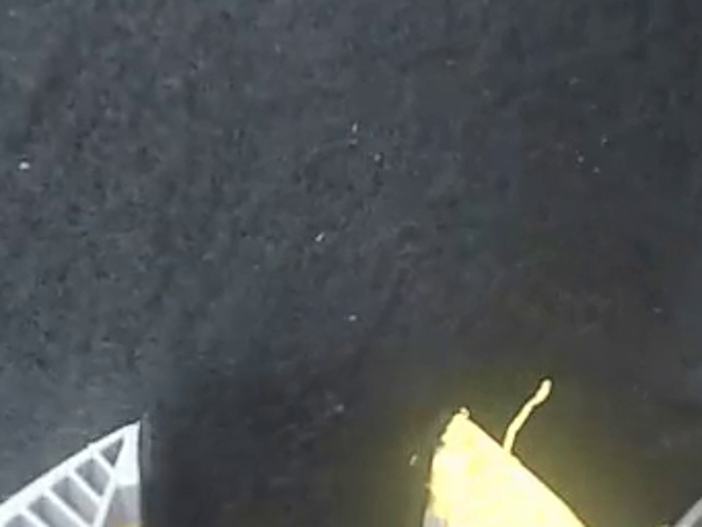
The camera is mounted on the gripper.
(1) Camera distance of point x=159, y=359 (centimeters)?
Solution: About 13.1 cm.
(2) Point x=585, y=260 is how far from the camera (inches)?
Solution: About 5.6 in.
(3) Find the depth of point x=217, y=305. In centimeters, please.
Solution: About 13.3 cm.
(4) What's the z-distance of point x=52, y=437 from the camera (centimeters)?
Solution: About 12.9 cm.
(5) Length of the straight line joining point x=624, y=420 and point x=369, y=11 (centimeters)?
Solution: About 7.0 cm.
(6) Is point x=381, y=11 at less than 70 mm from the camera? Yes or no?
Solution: No.
